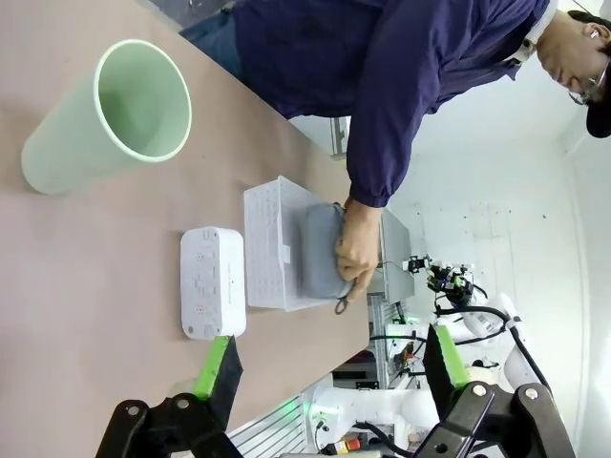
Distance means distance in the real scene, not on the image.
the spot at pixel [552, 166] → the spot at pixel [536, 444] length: 391.9 cm
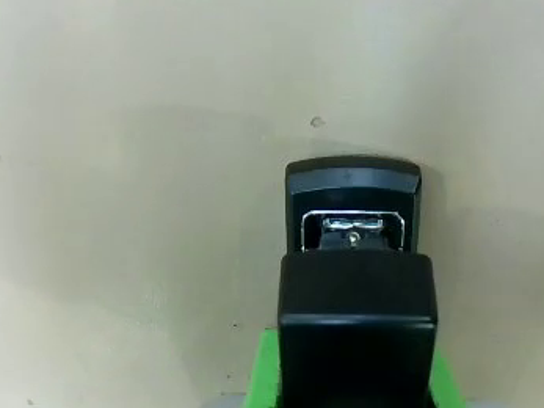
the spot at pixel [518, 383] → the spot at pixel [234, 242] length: 8.9 cm
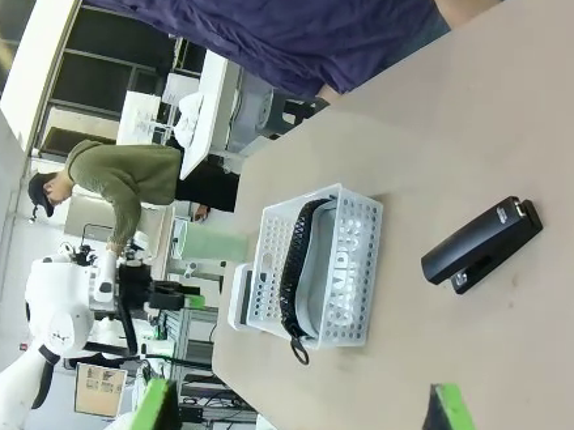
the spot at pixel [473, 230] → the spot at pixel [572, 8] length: 24.0 cm
